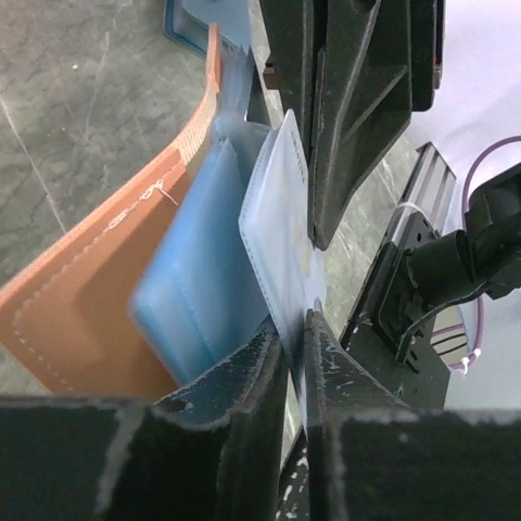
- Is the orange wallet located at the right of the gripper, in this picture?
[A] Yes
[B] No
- [B]
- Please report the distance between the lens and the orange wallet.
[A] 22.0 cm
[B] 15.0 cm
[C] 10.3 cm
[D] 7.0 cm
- [C]
